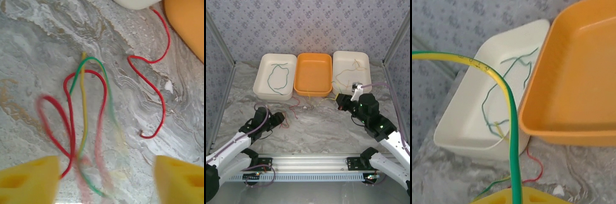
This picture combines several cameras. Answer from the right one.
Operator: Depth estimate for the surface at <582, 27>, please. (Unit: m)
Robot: The camera is 0.602 m from the surface at <582, 27>.
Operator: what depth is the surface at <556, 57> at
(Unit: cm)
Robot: Estimated at 56.4 cm.
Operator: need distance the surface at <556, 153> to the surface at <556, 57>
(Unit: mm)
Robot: roughly 226 mm
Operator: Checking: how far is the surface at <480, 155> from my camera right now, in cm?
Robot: Estimated at 52.3 cm.
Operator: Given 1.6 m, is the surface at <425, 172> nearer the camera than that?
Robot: Yes
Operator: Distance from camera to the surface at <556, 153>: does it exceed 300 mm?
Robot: Yes
